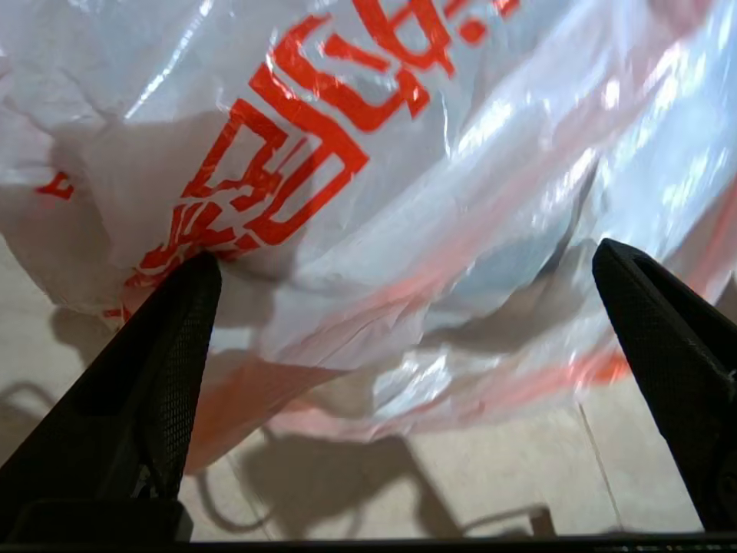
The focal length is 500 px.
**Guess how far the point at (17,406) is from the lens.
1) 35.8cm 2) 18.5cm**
1) 35.8cm

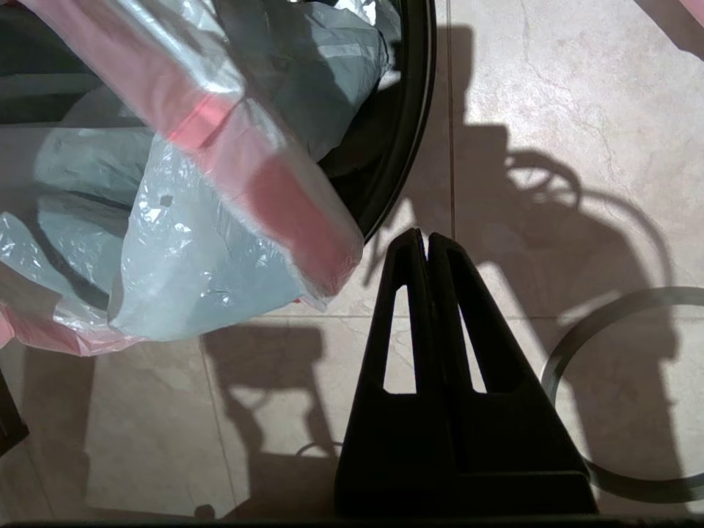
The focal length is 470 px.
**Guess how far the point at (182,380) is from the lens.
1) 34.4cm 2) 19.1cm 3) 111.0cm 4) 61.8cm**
4) 61.8cm

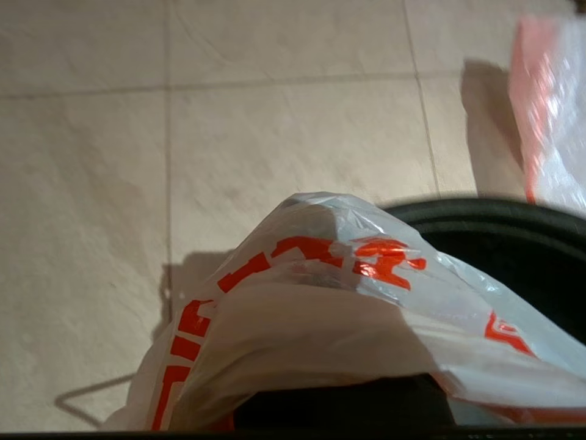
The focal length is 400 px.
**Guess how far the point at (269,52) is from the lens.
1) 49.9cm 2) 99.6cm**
1) 49.9cm

